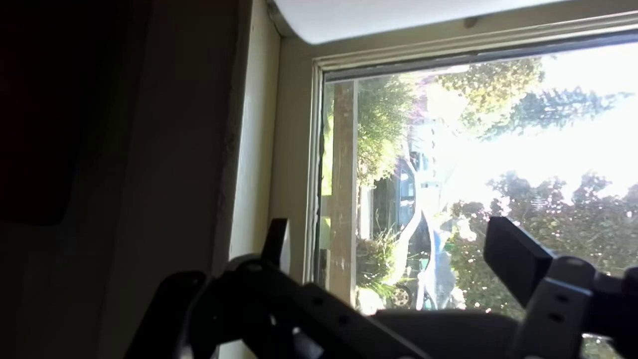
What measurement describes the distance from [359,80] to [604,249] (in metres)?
0.335

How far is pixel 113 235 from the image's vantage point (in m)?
0.423

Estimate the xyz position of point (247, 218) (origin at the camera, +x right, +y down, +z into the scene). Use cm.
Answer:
(-7.8, 3.8, 38.7)

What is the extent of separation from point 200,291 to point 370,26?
0.612 ft

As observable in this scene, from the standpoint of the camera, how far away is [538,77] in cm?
42.8

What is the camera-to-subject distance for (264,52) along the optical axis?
0.435 meters

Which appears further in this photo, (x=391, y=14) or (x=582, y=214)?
(x=582, y=214)

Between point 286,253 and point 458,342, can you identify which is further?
point 286,253

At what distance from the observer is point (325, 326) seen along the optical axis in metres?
0.083

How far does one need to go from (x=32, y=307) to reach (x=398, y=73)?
0.528 meters

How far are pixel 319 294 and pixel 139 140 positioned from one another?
412 mm

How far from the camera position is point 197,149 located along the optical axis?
1.319 ft

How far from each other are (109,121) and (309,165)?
0.854ft

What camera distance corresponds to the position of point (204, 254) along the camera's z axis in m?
0.368

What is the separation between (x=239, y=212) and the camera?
1.213ft

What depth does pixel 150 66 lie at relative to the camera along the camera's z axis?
1.483 feet

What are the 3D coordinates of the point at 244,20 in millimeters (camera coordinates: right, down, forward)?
(-83, -176, 399)

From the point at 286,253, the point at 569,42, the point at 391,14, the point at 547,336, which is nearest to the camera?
the point at 547,336

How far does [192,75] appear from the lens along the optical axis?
427 millimetres

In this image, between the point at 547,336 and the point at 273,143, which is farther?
the point at 273,143

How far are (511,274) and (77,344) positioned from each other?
46.0 cm

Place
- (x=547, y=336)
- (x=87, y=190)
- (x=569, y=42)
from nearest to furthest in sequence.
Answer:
(x=547, y=336) → (x=569, y=42) → (x=87, y=190)

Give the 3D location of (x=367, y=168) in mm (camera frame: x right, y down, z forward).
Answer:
(58, -17, 460)
